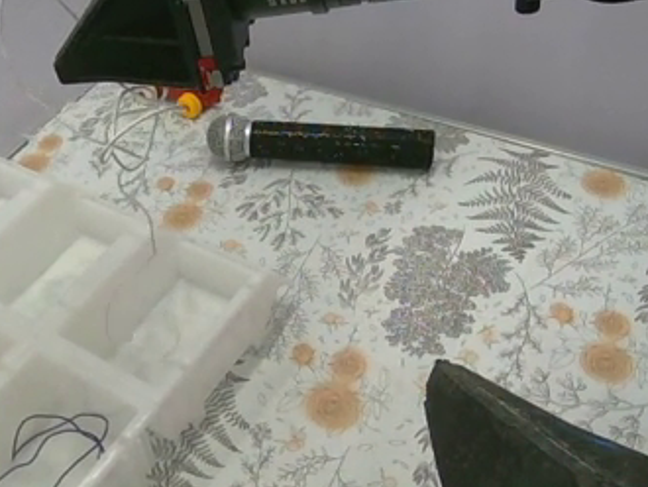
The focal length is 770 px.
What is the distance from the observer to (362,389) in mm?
626

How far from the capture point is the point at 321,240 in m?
0.743

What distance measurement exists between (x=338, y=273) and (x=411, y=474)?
205 mm

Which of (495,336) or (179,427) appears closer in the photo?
(179,427)

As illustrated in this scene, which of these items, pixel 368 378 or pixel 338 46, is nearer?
pixel 368 378

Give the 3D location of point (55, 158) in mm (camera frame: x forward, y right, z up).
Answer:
(836, -299, 96)

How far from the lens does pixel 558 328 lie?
670 mm

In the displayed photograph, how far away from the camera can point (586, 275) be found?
0.711 metres

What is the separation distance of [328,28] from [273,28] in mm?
72

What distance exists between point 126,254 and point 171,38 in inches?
12.01

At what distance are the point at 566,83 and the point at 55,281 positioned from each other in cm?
54.8

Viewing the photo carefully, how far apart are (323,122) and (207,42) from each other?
21.22 inches

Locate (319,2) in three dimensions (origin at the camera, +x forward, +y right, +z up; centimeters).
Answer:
(33.3, -0.3, 10.1)

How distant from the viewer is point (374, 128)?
80.1cm

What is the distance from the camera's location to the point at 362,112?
2.892 ft

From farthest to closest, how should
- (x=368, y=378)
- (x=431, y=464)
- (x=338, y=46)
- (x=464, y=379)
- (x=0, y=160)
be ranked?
1. (x=338, y=46)
2. (x=0, y=160)
3. (x=368, y=378)
4. (x=431, y=464)
5. (x=464, y=379)

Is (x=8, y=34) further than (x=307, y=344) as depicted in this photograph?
Yes

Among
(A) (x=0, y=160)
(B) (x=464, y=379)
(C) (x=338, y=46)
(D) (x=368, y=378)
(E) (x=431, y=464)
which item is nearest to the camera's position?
(B) (x=464, y=379)

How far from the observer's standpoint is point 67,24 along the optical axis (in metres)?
0.888

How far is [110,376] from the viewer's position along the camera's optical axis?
1.770 feet

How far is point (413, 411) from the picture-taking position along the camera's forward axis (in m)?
0.613

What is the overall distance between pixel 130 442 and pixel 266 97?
0.510 m

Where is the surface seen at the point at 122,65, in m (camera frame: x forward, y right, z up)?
(0.370, -0.098, 0.087)
